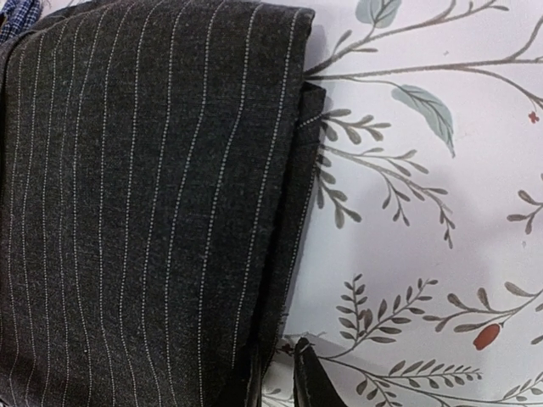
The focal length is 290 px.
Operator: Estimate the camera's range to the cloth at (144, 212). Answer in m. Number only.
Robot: 0.096
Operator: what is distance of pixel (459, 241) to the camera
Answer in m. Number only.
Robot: 0.076
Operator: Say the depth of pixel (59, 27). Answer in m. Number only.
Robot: 0.098
